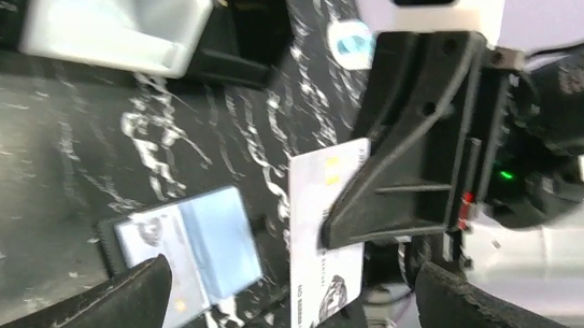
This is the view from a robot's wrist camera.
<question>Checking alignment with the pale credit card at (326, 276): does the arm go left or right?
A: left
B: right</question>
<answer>B: right</answer>
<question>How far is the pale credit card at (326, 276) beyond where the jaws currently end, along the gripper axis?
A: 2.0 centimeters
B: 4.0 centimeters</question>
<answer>A: 2.0 centimeters</answer>
